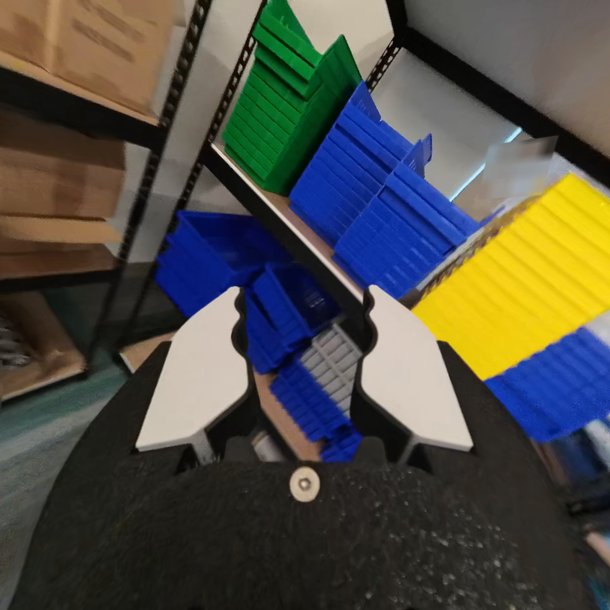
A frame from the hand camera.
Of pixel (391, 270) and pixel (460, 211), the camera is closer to pixel (460, 211).
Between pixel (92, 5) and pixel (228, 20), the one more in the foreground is pixel (92, 5).
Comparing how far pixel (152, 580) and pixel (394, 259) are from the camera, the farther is pixel (394, 259).
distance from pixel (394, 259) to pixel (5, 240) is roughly 93 cm
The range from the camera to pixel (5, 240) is 62 cm.
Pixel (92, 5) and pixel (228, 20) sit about 93 cm from each other.
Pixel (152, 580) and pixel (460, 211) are 60 cm apart.
